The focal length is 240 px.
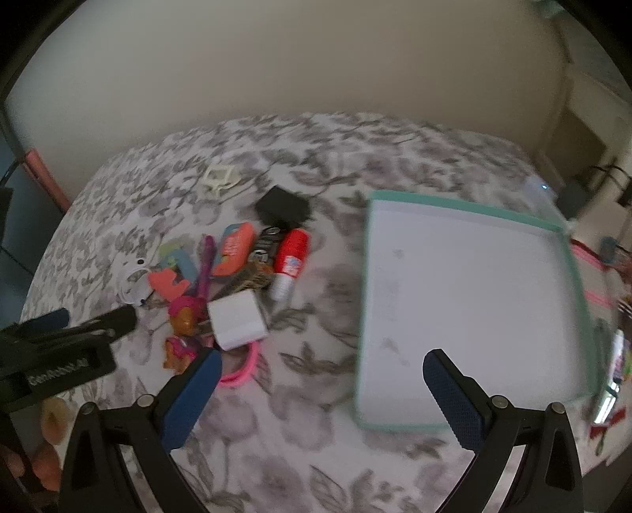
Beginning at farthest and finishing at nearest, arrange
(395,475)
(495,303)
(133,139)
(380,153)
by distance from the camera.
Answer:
1. (133,139)
2. (380,153)
3. (495,303)
4. (395,475)

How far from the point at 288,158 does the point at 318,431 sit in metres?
0.349

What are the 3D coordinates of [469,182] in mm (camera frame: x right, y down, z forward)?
(218, -140, 288)

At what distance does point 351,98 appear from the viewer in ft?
1.339

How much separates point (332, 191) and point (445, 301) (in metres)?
0.189

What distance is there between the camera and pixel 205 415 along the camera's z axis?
0.605 ft

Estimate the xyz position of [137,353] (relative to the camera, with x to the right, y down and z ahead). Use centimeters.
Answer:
(-21.6, 8.9, 21.7)

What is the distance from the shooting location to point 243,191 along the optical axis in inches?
12.52

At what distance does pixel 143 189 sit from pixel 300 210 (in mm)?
376

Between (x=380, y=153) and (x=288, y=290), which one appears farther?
(x=380, y=153)

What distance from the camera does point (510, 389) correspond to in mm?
161

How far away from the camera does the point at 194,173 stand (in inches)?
14.26

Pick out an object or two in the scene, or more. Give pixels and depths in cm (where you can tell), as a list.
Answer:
- teal-rimmed white tray (466, 299): 21.1 cm
- pink bracelet (241, 371)
- white charger cube (236, 323): 18.5 cm
- red-capped tube (290, 257): 23.3 cm

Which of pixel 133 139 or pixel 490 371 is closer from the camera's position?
pixel 490 371

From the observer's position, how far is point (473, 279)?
0.718 feet

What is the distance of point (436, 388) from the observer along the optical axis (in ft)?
0.282

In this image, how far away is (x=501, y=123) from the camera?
347 mm

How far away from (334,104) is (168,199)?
38.3 cm
